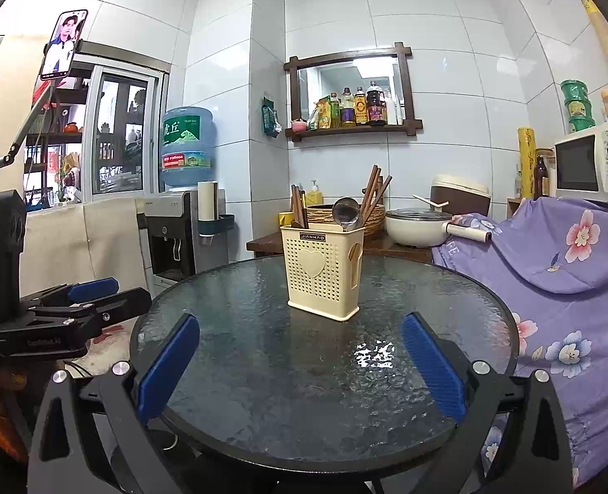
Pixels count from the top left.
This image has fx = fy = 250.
Is the distance from the camera to the ladle @ (346, 215) smaller than the distance from the camera to point (379, 391)? Yes or no? Answer: no
Please verify whether the lens is less than 19 cm from point (342, 402). Yes or no? Answer: no
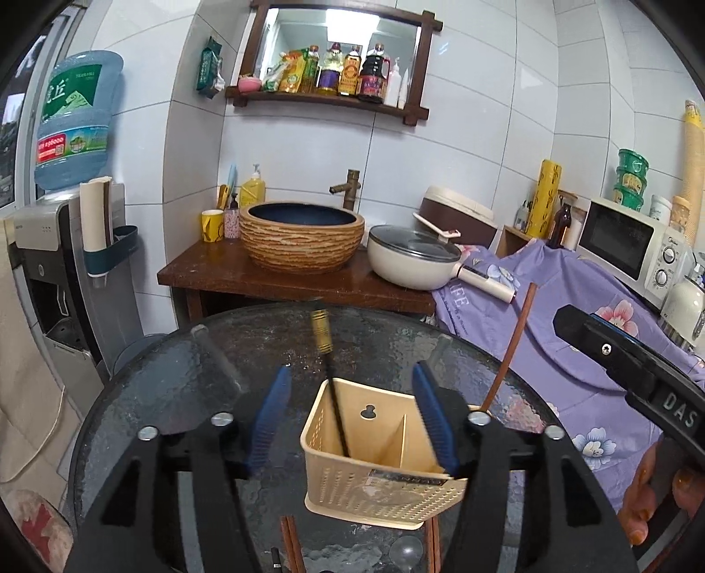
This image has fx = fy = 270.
Is the distance from the camera to point (420, 98) smaller than the distance from the camera to the utensil holder @ (383, 459)? Yes or no? Answer: no
Please verify whether the lens is less than 100 cm from point (208, 292). Yes or no? Answer: yes
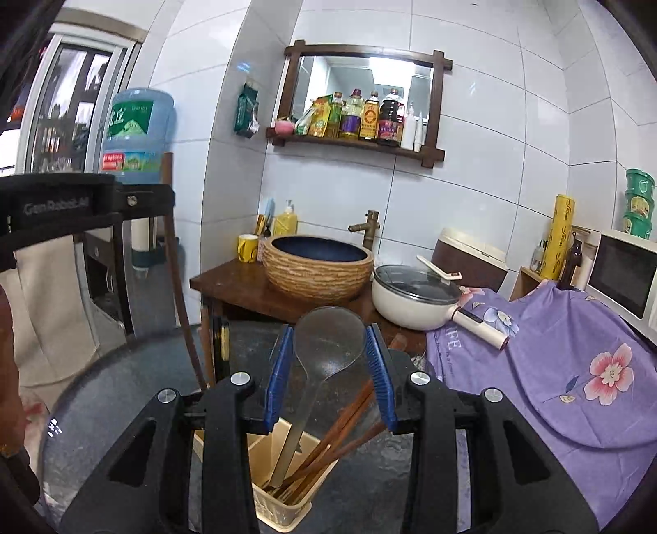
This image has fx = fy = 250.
Is the distance from the camera to point (509, 179) smaller than the distance from the camera to the translucent grey spoon @ (325, 349)? Yes or no? Answer: no
Please verify whether the lens is less than 42 cm from point (469, 362). Yes or no? Answer: no
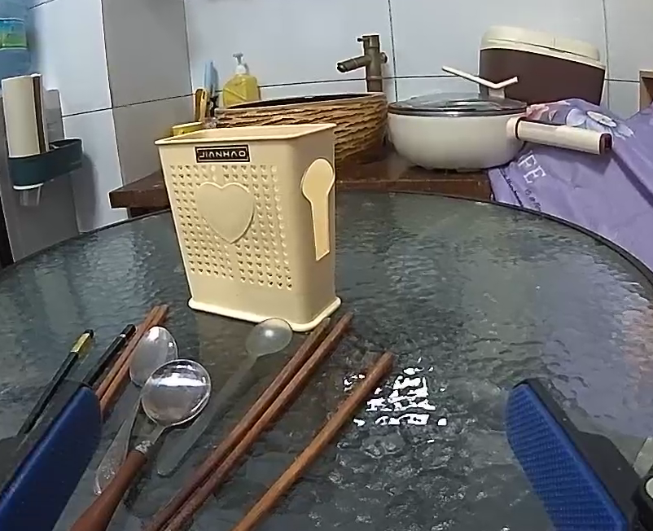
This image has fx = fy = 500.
Is the distance from the camera to point (628, 385) smaller than the distance from the camera to point (594, 103)? Yes or no? Answer: yes
Please verify whether the lens is less than 60 cm from point (15, 150). Yes or no? Answer: no
